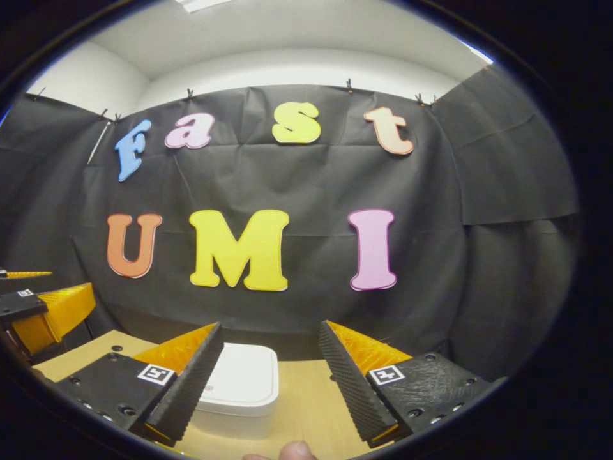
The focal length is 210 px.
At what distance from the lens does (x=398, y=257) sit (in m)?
0.65

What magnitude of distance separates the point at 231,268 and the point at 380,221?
21.04 inches

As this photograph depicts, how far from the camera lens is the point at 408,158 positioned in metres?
0.69

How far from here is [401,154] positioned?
69.9cm

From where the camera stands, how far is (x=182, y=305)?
58.9 centimetres

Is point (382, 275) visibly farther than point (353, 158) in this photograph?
No

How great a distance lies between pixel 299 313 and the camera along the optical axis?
627 mm

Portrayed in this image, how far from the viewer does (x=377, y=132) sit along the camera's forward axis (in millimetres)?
716

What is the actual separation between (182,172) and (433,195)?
3.258 ft

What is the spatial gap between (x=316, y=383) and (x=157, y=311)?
0.66 meters

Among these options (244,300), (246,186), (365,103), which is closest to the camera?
(244,300)

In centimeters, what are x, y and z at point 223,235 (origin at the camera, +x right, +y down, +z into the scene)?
(-27.8, 2.0, 64.8)

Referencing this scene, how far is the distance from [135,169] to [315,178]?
32.49 inches

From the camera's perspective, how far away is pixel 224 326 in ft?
1.96

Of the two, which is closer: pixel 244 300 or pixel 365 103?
pixel 244 300

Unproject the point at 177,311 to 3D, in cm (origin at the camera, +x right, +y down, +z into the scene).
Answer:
(-46.1, 34.3, 58.1)

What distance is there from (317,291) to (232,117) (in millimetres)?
884

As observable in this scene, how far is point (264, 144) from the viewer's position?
0.73 meters

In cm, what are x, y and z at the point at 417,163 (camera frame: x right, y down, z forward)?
(45.4, -29.9, 68.6)

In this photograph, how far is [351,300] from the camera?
25.10 inches

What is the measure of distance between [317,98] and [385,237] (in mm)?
756

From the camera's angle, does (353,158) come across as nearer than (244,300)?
No

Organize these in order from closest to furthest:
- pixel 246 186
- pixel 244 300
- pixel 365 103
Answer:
1. pixel 244 300
2. pixel 246 186
3. pixel 365 103
